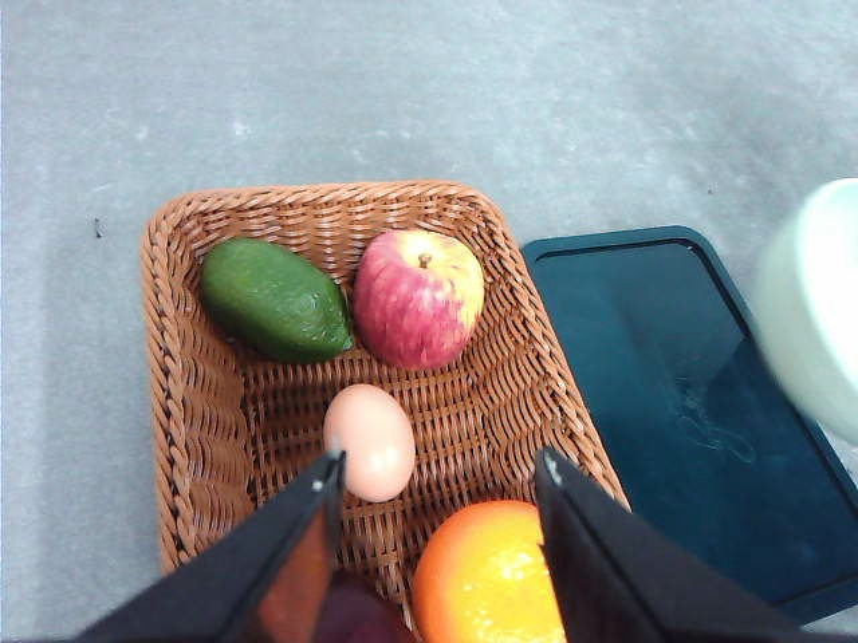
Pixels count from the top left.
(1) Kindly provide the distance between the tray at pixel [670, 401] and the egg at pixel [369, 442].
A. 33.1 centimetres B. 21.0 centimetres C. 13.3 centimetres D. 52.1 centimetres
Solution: B. 21.0 centimetres
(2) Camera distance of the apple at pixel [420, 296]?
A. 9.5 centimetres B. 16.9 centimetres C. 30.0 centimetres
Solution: C. 30.0 centimetres
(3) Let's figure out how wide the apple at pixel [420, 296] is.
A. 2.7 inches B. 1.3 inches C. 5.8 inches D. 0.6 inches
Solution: A. 2.7 inches
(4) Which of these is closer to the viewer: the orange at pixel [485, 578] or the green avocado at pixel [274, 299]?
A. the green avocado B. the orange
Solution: B. the orange
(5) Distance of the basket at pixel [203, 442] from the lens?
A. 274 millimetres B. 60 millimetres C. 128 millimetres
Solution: A. 274 millimetres
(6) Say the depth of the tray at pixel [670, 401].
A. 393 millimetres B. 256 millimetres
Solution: A. 393 millimetres
